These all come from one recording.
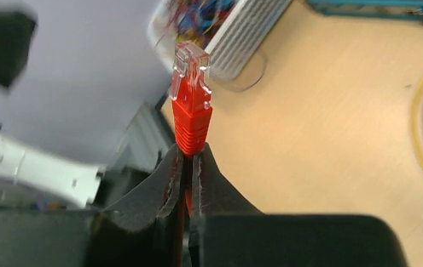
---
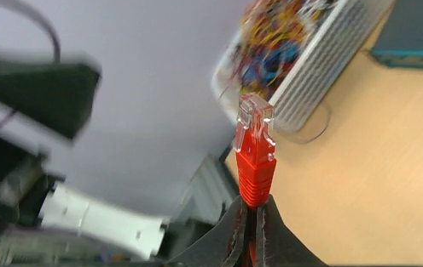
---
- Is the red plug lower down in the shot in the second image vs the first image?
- yes
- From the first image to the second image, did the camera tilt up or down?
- up
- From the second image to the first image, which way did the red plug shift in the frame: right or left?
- left
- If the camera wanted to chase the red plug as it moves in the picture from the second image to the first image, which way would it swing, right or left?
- left
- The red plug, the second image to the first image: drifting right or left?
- left
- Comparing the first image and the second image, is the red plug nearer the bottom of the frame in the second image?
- yes
